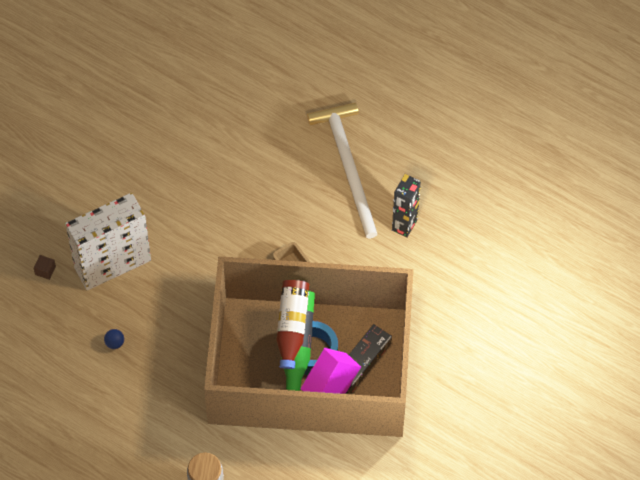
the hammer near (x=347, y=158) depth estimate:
4.88 m
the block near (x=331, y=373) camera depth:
4.50 m
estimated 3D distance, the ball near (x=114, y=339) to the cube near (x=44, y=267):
0.23 m
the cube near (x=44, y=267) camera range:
4.74 m
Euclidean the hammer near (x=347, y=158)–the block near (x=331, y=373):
0.58 m
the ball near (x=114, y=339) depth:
4.66 m
